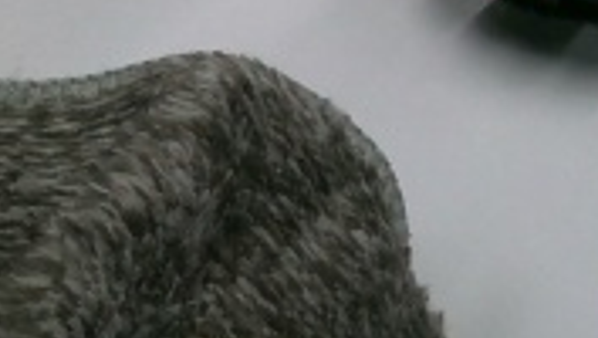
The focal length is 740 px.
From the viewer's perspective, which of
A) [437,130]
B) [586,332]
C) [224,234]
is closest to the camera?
[224,234]

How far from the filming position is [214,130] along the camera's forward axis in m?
0.113

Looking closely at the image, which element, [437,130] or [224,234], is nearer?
[224,234]

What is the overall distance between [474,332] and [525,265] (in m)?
0.025

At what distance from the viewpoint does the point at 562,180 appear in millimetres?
210

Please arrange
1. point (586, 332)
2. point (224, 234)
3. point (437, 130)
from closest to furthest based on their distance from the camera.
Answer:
point (224, 234) < point (586, 332) < point (437, 130)

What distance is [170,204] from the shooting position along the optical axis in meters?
0.101

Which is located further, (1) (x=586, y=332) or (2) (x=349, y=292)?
(1) (x=586, y=332)

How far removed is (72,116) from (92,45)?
0.405 feet

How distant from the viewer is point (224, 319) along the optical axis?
113mm

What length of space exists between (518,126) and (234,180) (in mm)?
133

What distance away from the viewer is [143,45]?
0.799ft

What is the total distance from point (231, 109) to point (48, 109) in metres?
0.036

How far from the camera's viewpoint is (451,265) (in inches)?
7.49

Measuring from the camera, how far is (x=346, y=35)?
0.250m

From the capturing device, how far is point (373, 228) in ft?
0.416

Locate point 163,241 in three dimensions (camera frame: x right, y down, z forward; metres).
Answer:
(-0.019, 0.010, 0.099)

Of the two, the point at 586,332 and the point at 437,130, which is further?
the point at 437,130

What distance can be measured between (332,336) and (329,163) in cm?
2.8

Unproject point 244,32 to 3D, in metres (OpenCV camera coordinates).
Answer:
(-0.019, -0.047, 0.250)

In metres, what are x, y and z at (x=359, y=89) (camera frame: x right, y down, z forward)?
(0.018, -0.025, 0.232)

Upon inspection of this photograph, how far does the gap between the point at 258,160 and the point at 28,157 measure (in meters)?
0.040

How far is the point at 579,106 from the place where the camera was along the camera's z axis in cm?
23.1
